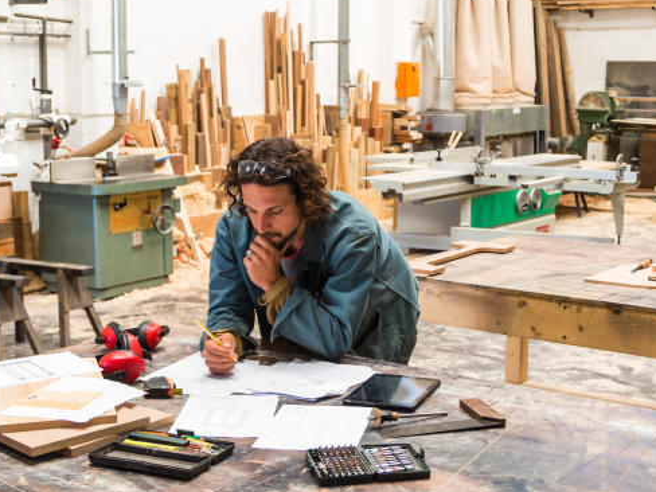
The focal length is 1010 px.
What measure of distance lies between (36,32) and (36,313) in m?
1.66

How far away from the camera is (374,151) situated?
7.78m

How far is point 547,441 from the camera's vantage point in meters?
1.69

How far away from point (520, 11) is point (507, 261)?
6496 mm

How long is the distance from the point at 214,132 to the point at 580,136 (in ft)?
13.0

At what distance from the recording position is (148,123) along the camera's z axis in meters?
6.29

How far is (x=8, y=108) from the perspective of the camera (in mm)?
5708

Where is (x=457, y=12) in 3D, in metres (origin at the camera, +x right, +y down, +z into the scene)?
(1.14, -2.05, 8.76)

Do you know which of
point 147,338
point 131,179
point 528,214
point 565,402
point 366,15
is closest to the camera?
point 565,402

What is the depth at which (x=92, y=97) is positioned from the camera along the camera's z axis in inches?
236

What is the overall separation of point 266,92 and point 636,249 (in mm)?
4175

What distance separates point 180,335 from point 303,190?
0.47m

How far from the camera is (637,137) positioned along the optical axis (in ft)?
30.0

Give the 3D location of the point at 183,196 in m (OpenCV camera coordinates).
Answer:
(-0.92, -0.31, 6.44)

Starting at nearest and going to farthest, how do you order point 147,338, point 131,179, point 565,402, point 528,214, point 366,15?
1. point 565,402
2. point 147,338
3. point 131,179
4. point 528,214
5. point 366,15

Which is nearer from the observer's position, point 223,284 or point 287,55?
point 223,284

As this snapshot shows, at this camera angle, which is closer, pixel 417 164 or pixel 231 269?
pixel 231 269

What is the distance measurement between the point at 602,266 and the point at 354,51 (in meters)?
5.18

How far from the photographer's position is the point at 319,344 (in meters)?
2.19

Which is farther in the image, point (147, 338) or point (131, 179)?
point (131, 179)

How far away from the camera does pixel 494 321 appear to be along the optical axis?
2959mm

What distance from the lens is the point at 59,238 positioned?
552 centimetres

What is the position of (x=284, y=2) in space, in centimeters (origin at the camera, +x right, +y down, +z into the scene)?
(-32, -181, 738)
